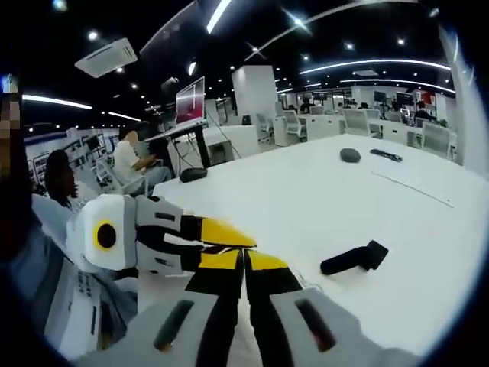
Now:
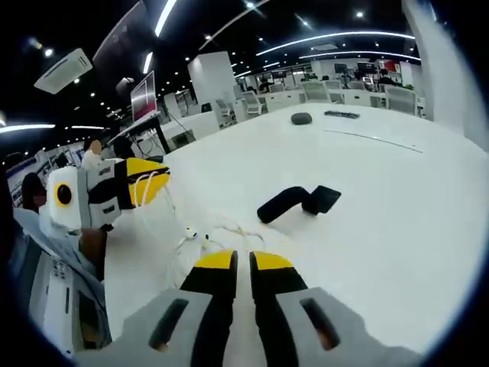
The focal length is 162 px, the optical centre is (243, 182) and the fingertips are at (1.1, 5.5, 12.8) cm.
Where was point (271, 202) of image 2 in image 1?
[336, 258]
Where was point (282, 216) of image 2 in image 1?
[343, 272]
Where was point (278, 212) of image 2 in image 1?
[340, 268]
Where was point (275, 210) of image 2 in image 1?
[338, 266]
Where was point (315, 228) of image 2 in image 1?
[367, 282]
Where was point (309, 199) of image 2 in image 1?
[367, 256]
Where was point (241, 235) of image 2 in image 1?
[304, 285]
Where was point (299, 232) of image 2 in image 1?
[353, 285]
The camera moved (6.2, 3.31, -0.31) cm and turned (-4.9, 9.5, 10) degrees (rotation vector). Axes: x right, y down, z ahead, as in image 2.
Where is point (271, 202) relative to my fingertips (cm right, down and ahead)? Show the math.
Match in image 1: (336, 258)
Lens distortion: too large to triangulate
Depth ≈ 16.7 cm
Right of the camera = (x − centre x) × depth / focal length = (271 − 243) × 16.7 / 162 = 2.9 cm
Down from the camera = (y − centre y) × depth / focal length = (202 − 182) × 16.7 / 162 = 2.1 cm
From the fingertips = (right, down, depth) − fingertips = (2.9, 2.1, 16.7) − (1.1, 5.5, 12.8) = (1.8, -3.4, 3.9) cm
If I closed now, would that point be between the fingertips? no
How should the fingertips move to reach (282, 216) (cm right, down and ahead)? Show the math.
Match in image 1: (343, 272)
Lens distortion: too large to triangulate
Depth ≈ 18.0 cm
Right of the camera ≈ 4.4 cm
Down from the camera ≈ 4.0 cm
From the fingertips = (right, down, depth) − fingertips = (4.4, 4.0, 18.0) − (1.1, 5.5, 12.8) = (3.3, -1.5, 5.2) cm
If I closed now, would that point be between the fingertips? no
